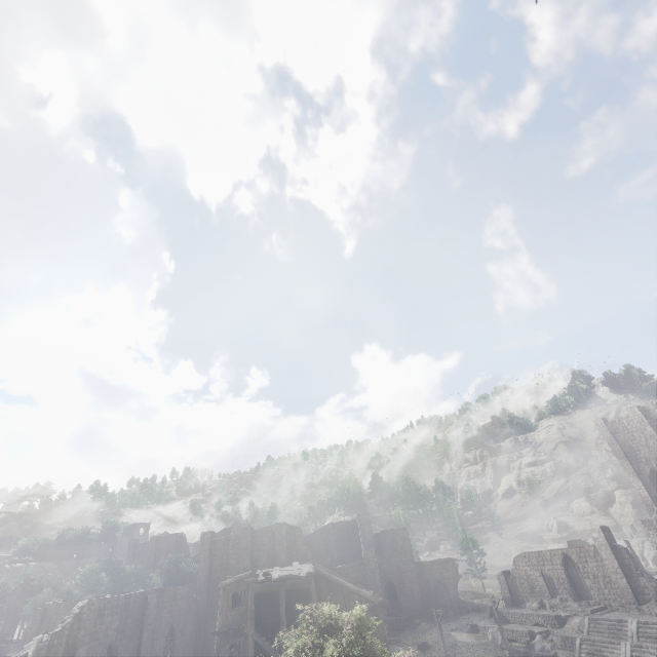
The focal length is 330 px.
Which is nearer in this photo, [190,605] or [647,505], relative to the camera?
[190,605]

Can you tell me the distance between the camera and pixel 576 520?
219 ft

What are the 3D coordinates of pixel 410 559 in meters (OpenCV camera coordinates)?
(11.68, 33.12, 47.00)

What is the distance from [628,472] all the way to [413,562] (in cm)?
3274

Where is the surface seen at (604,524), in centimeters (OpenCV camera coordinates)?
(5150, 3654, 6138)

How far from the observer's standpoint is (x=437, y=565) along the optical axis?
47.1 meters

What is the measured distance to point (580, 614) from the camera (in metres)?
30.5

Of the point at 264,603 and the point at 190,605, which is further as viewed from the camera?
the point at 190,605

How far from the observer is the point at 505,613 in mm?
35938

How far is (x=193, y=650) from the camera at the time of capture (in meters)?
33.6

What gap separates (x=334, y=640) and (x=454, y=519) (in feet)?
236

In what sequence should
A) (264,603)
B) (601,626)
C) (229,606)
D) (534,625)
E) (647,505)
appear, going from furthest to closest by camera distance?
(647,505) > (534,625) > (601,626) > (264,603) > (229,606)

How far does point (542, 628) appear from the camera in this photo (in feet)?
105

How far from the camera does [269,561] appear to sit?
37906mm

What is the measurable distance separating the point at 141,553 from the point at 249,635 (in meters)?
52.9

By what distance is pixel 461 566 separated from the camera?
61.2 m

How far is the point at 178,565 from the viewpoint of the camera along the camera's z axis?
2007 inches

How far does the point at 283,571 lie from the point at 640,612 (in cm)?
3040

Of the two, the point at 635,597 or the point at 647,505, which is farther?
the point at 647,505

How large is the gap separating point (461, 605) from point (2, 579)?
272ft

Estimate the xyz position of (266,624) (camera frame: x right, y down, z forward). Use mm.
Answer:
(-4709, 22455, 24906)

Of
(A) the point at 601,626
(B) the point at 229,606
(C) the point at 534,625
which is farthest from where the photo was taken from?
(C) the point at 534,625

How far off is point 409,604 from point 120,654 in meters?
35.1
